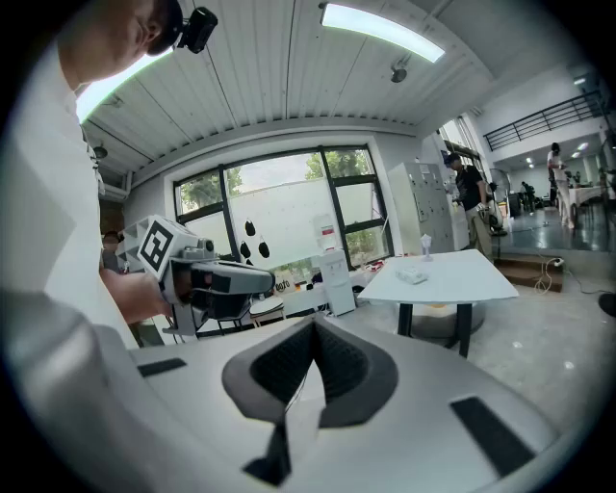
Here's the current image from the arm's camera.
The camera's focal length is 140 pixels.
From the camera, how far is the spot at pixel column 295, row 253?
7.5 feet.
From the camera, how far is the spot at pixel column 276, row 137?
6.1 feet.
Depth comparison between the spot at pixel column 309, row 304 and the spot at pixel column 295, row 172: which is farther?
The spot at pixel column 295, row 172.
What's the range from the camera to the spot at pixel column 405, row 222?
6.7 feet.
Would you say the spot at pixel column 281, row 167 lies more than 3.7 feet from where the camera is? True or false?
True.
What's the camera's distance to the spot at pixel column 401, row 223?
7.0 feet.
